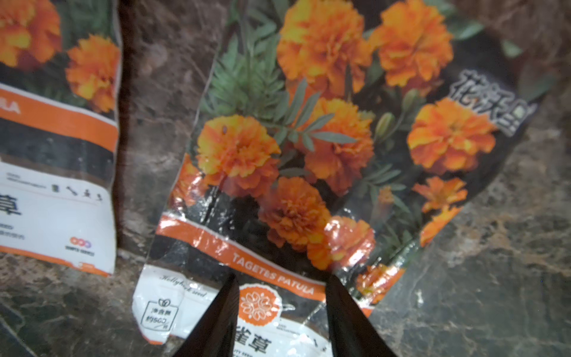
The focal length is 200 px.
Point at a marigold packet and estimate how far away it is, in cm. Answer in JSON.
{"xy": [369, 106], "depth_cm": 6.8}
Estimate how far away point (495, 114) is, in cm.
7.0
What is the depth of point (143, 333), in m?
0.107
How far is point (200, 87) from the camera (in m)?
0.069
